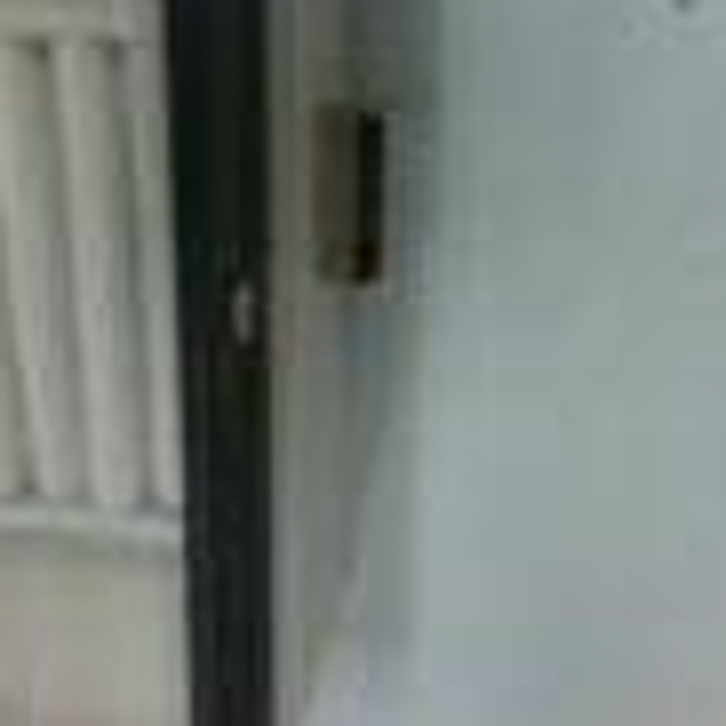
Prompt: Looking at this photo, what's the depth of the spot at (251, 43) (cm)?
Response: 16.9cm.

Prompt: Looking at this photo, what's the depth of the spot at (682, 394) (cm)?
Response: 28.7cm.

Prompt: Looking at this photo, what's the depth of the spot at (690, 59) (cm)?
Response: 25.7cm.

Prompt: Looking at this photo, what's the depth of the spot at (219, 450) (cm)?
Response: 18.9cm.

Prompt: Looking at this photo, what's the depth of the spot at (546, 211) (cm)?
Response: 27.5cm.

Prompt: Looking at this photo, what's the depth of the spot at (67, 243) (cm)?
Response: 19.1cm.

